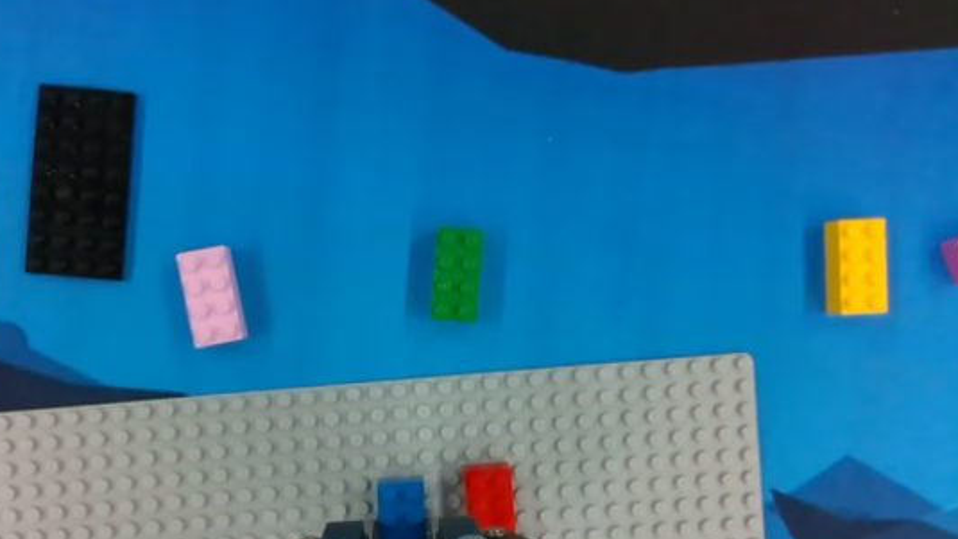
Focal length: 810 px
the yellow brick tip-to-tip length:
1.3 inches
